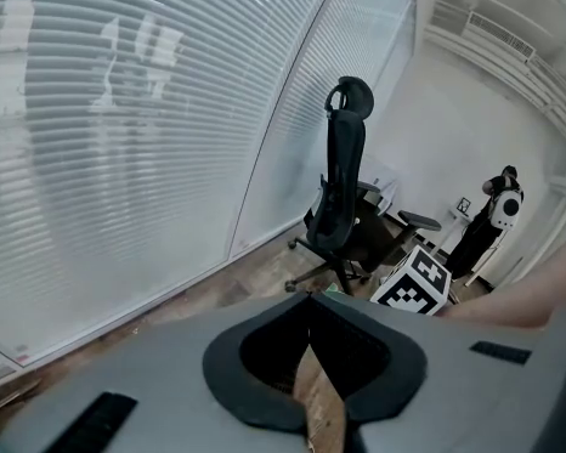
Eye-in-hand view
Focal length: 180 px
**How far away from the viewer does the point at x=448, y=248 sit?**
around 1.91 meters

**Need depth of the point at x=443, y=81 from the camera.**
around 1.43 meters

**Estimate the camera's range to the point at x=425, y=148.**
around 1.90 meters

